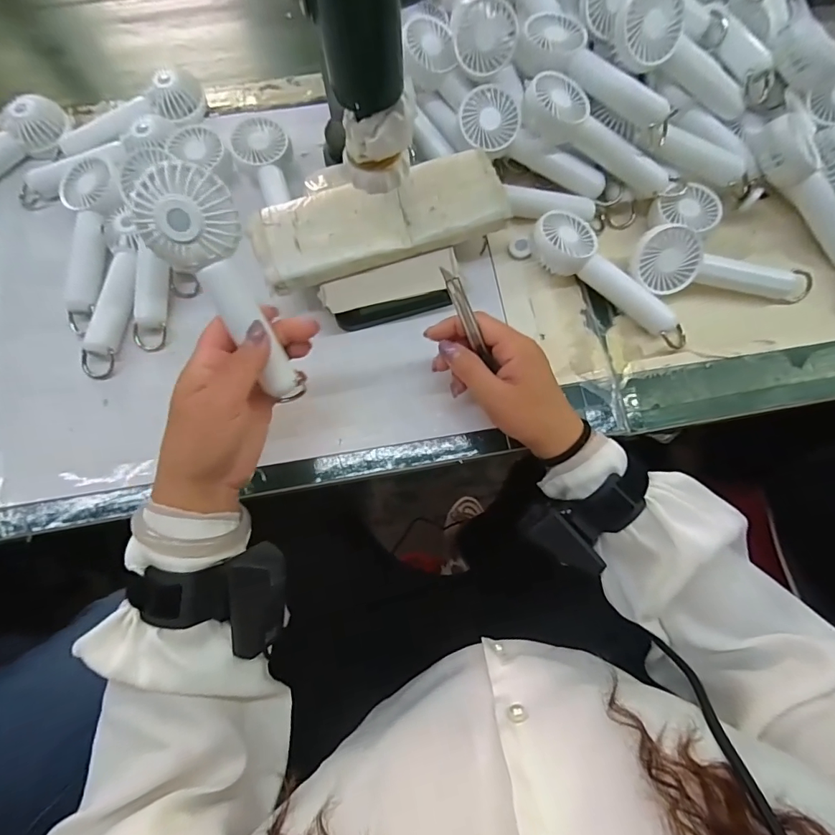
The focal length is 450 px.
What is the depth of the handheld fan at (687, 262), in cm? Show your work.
Edge pixels: (630, 268), (811, 278)
Actual size ≈ 15.9 cm
Size in pixels = √((811 - 630)² + (278 - 268)²) = 181 px
Depth = focal length · actual size / size in pixels = 450 · 15.9 / 181 = 39.5 cm
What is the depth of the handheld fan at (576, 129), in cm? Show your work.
Edge pixels: (532, 79), (652, 198)
Actual size ≈ 15.3 cm
Size in pixels = √((652 - 532)² + (198 - 79)²) = 169 px
Depth = focal length · actual size / size in pixels = 450 · 15.3 / 169 = 40.7 cm
